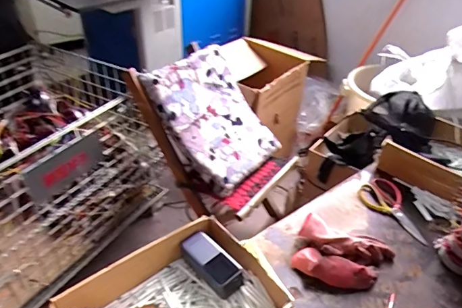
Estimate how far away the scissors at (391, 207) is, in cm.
93.1
